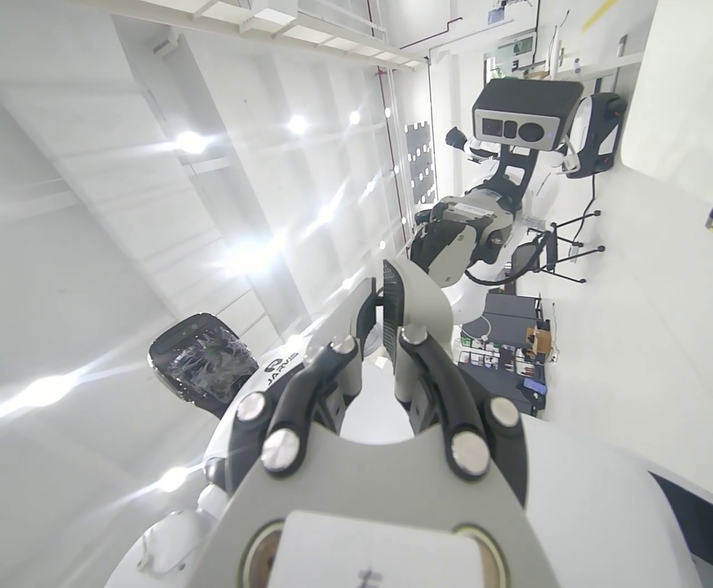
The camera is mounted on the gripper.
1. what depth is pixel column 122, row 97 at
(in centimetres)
318.7 cm from the camera.
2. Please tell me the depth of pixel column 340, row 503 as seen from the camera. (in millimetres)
Looks like 52 mm.
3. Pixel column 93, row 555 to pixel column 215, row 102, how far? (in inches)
About 252.3 in, straight-line.
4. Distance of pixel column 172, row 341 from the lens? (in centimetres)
Around 54.8 cm.
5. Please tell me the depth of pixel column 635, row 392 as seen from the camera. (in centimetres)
Roughly 170.3 cm from the viewpoint.
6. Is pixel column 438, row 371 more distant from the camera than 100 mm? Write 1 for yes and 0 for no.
0
